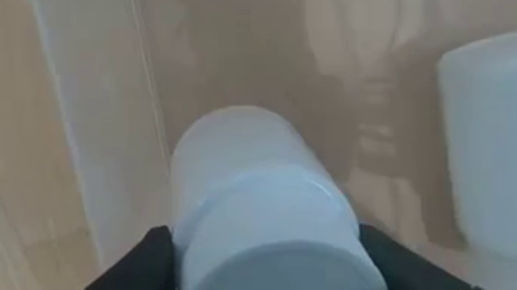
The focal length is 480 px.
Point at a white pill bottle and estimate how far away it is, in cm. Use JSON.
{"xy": [274, 266], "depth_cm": 7.7}
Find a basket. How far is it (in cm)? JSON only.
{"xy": [244, 50], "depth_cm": 14.4}
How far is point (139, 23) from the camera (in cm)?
14.5
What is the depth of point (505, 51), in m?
0.12
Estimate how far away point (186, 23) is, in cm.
14.3
